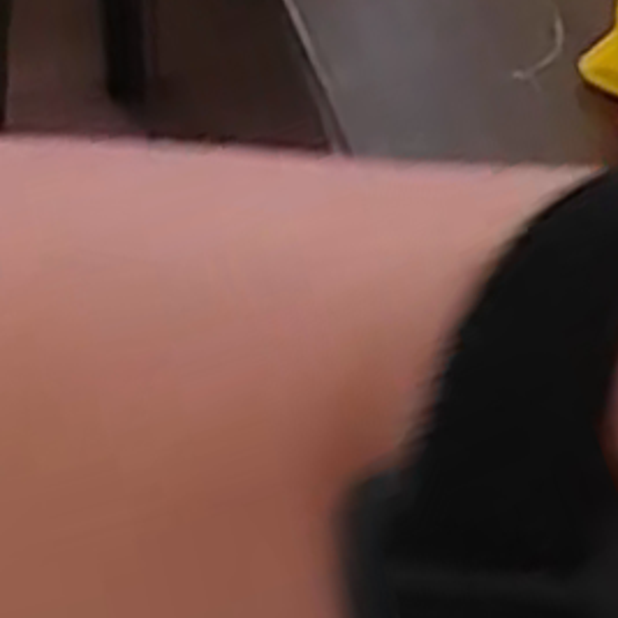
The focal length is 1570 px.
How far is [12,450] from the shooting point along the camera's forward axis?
20.9cm

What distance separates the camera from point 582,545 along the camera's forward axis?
0.141 meters

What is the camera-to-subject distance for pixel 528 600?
144mm

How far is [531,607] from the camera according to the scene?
0.144 m
